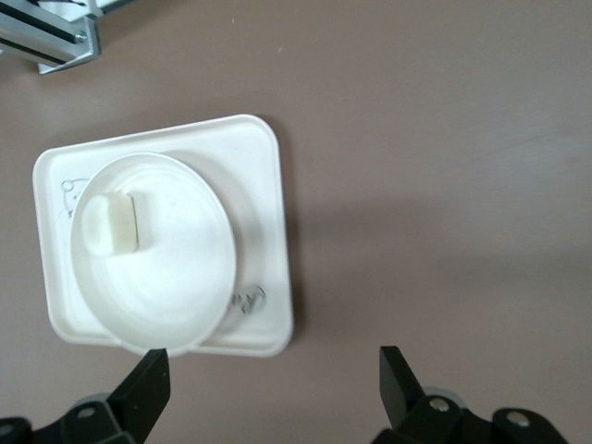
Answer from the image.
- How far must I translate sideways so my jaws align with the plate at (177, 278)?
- 11.0 cm to the left or so.
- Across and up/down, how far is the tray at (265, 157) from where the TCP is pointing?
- Just 1.7 cm to the left and 10.0 cm up.
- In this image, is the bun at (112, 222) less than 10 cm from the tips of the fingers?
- No
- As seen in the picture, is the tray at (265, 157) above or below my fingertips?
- In the picture, the tray at (265, 157) is above the fingertips.
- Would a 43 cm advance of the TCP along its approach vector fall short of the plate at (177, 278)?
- No
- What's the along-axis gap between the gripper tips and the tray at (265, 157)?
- About 16.8 cm.
